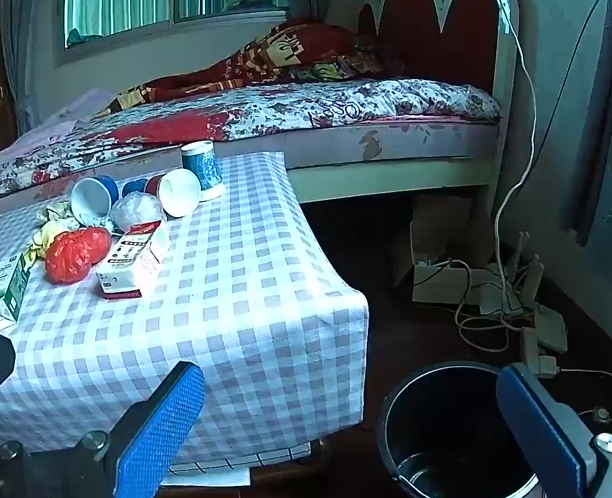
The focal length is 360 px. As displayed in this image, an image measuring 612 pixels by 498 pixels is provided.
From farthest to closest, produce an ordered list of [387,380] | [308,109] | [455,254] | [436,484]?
[455,254]
[308,109]
[387,380]
[436,484]

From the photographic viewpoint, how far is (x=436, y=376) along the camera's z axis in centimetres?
46.5

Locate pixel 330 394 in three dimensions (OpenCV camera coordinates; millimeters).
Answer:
(25, 162, 371)

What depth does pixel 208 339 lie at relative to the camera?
300 mm

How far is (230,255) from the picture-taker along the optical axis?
0.394 metres

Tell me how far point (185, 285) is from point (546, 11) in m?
1.081

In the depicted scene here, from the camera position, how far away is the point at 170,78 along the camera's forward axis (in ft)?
5.374

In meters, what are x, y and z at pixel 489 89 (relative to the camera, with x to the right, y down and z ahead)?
(0.555, -0.509, 0.919)

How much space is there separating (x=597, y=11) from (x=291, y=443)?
109.9 cm

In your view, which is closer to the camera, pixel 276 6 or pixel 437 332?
pixel 437 332

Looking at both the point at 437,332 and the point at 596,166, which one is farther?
the point at 437,332

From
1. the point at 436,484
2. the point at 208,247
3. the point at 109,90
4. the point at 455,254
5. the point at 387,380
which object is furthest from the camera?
the point at 109,90

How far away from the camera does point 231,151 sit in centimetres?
80.0

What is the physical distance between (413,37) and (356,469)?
1569mm

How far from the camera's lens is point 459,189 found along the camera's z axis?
106.5cm

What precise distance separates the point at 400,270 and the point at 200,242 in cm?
69.5

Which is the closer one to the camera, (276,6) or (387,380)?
(387,380)

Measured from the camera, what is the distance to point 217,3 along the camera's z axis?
191.4 cm

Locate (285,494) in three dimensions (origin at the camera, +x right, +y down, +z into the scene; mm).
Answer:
(-49, 436, 525)

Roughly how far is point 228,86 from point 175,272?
134.0 cm

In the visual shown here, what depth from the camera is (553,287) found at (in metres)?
0.836

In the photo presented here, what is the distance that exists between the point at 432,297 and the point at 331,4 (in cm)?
192.8

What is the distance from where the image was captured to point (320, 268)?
0.379m
